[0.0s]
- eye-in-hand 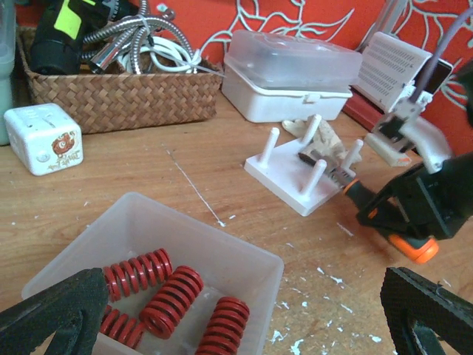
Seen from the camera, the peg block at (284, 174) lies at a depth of 16.9 inches.
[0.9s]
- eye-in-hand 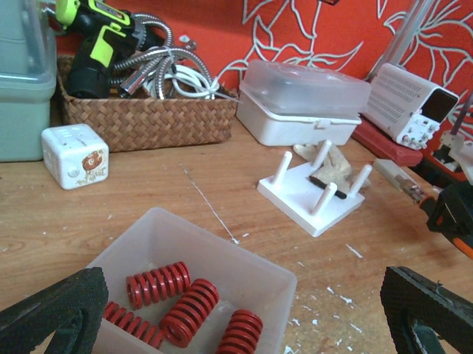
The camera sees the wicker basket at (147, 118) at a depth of 16.4 inches.
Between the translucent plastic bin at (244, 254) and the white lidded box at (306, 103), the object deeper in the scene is the white lidded box.
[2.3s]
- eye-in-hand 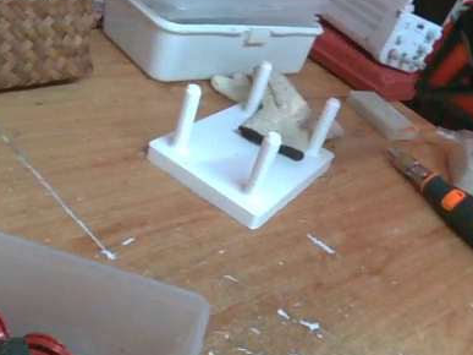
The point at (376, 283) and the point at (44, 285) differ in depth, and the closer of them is the point at (44, 285).
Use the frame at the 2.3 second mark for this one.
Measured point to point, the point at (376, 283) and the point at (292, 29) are 14.3 inches apart.
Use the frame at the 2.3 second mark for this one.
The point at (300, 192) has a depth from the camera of 17.8 inches.
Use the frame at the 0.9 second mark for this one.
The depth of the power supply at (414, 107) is 25.4 inches.
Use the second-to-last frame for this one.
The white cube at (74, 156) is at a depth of 12.7 inches.
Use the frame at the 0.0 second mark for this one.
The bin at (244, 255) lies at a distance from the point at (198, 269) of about 2.1 inches.
